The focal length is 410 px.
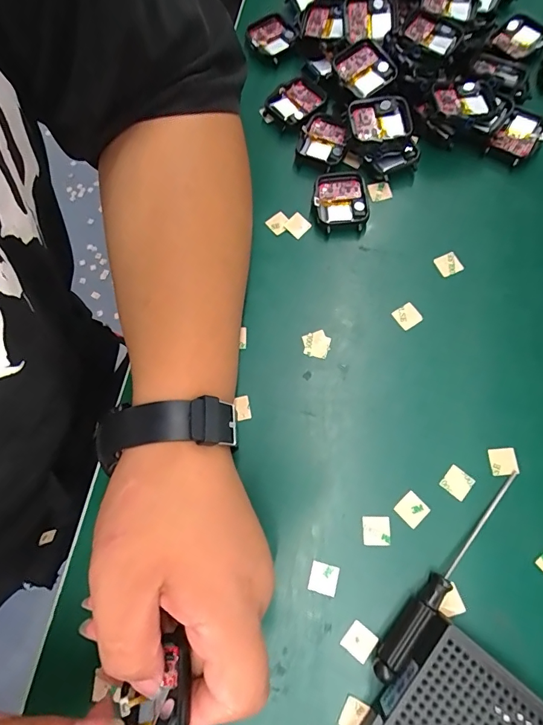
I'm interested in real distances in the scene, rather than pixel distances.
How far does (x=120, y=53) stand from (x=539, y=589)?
35.0 centimetres

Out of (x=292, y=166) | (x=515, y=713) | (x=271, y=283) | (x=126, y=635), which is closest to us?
(x=126, y=635)

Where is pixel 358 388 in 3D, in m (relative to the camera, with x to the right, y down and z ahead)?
(0.056, 0.017, 0.266)

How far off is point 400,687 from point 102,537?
164 millimetres

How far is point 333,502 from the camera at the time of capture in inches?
9.73

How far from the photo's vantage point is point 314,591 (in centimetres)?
23.4

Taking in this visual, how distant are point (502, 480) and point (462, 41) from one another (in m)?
0.315

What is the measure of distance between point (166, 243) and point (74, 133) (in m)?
0.077

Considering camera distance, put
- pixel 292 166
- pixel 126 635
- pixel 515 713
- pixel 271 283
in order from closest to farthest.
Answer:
pixel 126 635
pixel 515 713
pixel 271 283
pixel 292 166

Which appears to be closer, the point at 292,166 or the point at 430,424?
the point at 430,424

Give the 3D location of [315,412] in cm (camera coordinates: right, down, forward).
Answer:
(2.8, 3.2, 26.3)

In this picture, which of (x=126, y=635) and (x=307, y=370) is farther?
(x=307, y=370)

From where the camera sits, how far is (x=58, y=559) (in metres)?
0.461

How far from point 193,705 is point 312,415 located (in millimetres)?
154

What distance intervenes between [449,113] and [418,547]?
0.941 feet

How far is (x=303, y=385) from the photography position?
0.888 feet

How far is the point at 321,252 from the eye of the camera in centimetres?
30.0

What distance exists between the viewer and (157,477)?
0.184 meters

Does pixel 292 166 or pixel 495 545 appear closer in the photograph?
pixel 495 545

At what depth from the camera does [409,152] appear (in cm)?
30.1

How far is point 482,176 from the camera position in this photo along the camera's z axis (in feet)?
1.012

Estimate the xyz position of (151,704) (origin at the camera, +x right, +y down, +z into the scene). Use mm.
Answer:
(-55, 156, 189)

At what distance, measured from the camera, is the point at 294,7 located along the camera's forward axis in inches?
14.24
